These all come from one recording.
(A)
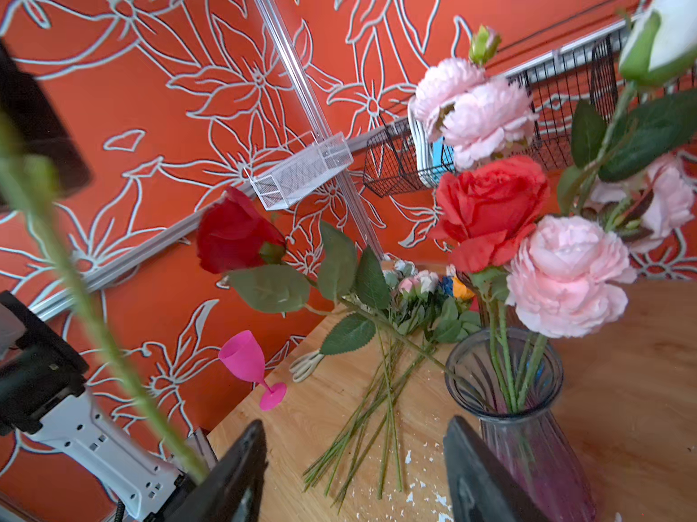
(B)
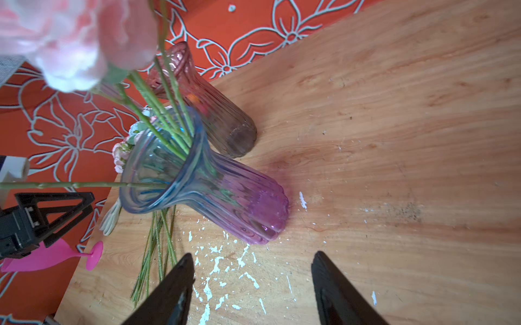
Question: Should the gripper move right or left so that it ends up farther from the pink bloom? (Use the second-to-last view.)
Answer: Left.

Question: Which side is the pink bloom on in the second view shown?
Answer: Left.

